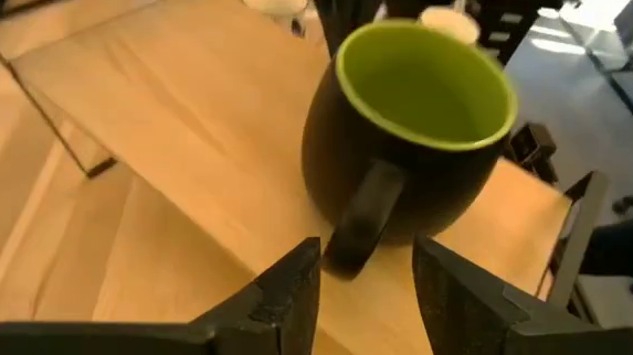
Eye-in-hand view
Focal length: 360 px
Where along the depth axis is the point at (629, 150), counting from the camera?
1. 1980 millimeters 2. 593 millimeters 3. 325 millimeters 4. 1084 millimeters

1.

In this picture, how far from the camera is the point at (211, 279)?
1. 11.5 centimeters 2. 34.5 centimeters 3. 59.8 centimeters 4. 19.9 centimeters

2.

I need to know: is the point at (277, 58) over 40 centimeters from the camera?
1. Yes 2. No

2.

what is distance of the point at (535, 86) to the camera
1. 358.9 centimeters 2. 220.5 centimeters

2.

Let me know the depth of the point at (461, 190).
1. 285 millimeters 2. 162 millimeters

2.

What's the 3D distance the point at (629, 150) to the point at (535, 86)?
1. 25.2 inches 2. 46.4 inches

1.

